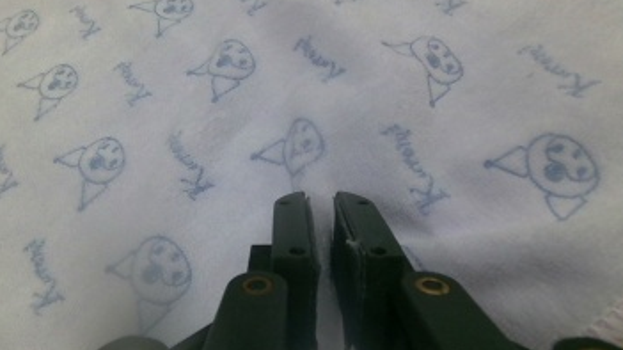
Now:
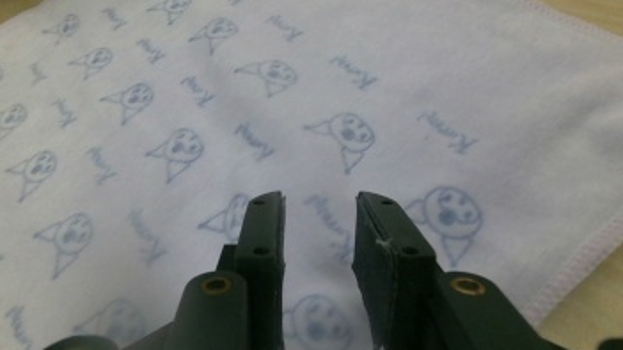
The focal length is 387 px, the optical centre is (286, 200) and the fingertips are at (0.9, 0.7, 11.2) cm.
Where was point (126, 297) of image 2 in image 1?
[166, 234]
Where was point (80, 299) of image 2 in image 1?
[115, 236]
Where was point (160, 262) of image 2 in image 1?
[206, 196]
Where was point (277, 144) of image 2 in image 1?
[349, 61]
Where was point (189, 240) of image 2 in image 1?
[240, 172]
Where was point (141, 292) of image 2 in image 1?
[183, 229]
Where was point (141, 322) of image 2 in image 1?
[185, 265]
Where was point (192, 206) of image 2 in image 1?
[244, 133]
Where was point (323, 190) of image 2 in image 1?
[406, 121]
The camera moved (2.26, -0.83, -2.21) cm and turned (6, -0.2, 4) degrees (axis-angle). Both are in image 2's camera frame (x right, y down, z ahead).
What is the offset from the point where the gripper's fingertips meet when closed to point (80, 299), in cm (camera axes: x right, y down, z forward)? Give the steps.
Match in image 1: (115, 236)
Lens distortion: small
Corrected for the turn = (115, 236) rotated by (-6, 0.2, -4) degrees = (118, 289)
Shift in x = 118 - 80 = 38 px
Pixels from centre = 118 - 286 = -168 px
Depth = (focal length * move right - pixels from centre * move ahead) / shift = (387 * 2.26 - (-168) * (-2.21)) / 38 = (874.62 - 371.28) / 38 = 503.34 / 38 = 13.2 cm
Right of the camera = (x - centre x) * depth / focal length = (80 - 286) * 13.2 / 387 = -7.0 cm
Down from the camera = (y - centre y) * depth / focal length = (299 - 200) * 13.2 / 387 = 3.4 cm
Offset = (right, down, depth) - fingertips = (-7.0, 3.4, 13.2) - (0.9, 0.7, 11.2) = (-7.9, 2.7, 2.0) cm
Between the fingers? no
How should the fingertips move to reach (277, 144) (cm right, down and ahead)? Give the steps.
Match in image 1: (349, 61)
Lens distortion: small
Corrected for the turn = (349, 61) rotated by (-6, 0.2, -4) degrees = (340, 101)
Shift in x = 340 - 277 = 63 px
Pixels from centre = 340 - 286 = 54 px
Depth = (focal length * move right - pixels from centre * move ahead) / shift = (387 * 2.26 - 54 * (-2.21)) / 63 = (874.62 - (-119.34)) / 63 = 993.96 / 63 = 15.8 cm
Right of the camera = (x - centre x) * depth / focal length = (277 - 286) * 15.8 / 387 = -0.4 cm
Down from the camera = (y - centre y) * depth / focal length = (144 - 200) * 15.8 / 387 = -2.3 cm
Offset = (right, down, depth) - fingertips = (-0.4, -2.3, 15.8) - (0.9, 0.7, 11.2) = (-1.3, -3.0, 4.6) cm
Between the fingers? no
